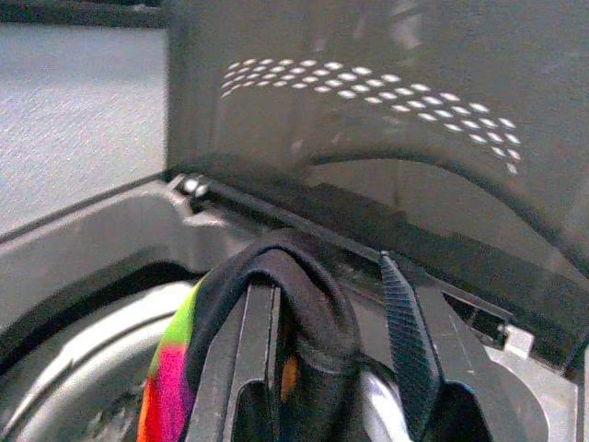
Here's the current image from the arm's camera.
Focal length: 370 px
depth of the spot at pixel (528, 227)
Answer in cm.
26.6 cm

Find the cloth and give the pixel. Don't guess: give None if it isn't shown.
(276, 276)

